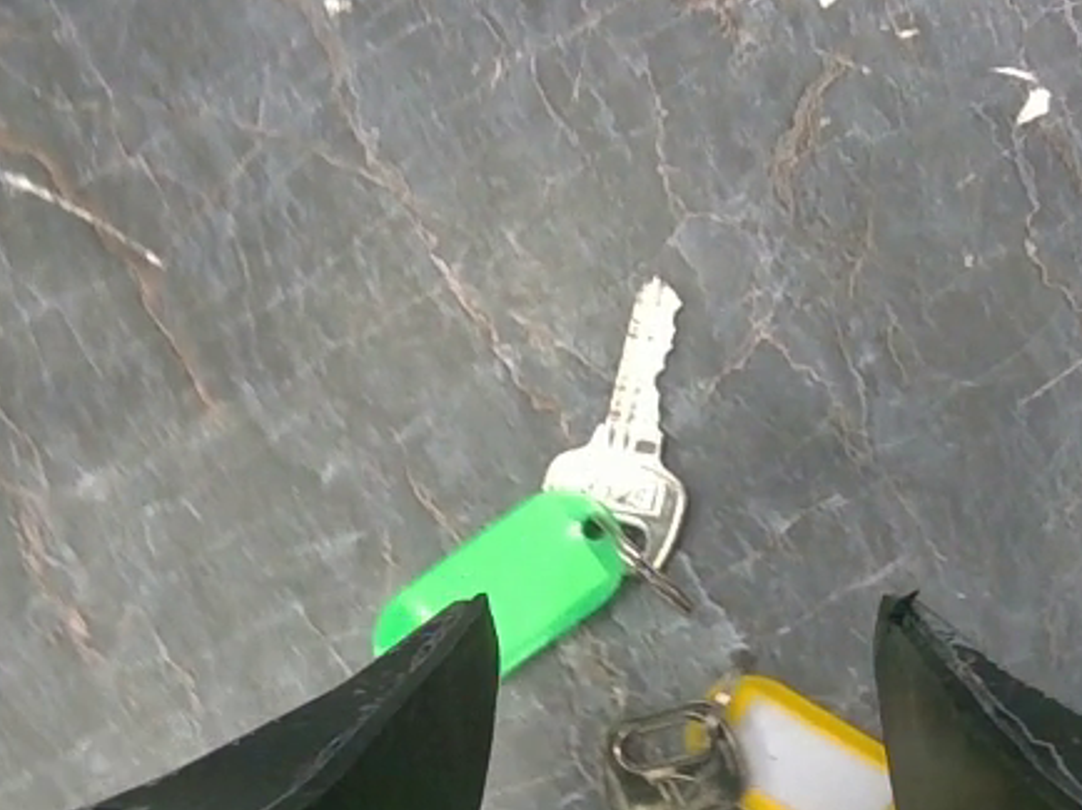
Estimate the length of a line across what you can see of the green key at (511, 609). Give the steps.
Actual span ≈ 2.2 cm
Edge pixels: (465, 545), (541, 650)
Span in the image = sqrt((541 - 465)^2 + (650 - 545)^2) = 130 px
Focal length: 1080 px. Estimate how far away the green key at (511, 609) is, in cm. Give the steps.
Distance from the camera = focal length * actual span / span in the image = 1080 * 2.2 / 130 = 18.3 cm
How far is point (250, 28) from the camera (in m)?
0.19
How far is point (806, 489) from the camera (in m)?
0.19
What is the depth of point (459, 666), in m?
0.12
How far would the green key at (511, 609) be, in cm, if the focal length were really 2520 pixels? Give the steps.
Distance from the camera = focal length * actual span / span in the image = 2520 * 2.2 / 130 = 42.6 cm
